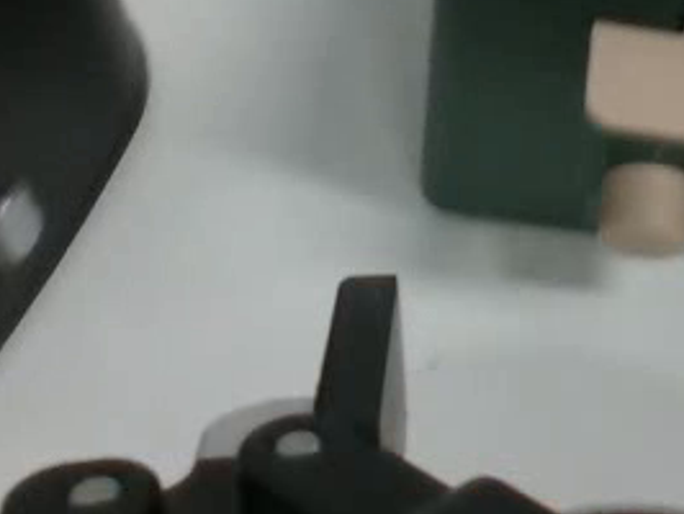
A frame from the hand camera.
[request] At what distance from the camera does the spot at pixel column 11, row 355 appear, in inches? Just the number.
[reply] 18.7
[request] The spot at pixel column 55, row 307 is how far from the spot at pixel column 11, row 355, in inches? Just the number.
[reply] 0.7
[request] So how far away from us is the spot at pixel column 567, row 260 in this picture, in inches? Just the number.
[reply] 18.8
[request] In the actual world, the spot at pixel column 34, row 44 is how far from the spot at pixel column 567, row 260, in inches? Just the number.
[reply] 6.8
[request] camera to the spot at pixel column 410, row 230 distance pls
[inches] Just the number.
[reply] 19.1
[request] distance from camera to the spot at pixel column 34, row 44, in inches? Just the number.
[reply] 16.1
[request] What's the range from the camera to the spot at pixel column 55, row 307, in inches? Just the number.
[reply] 18.9
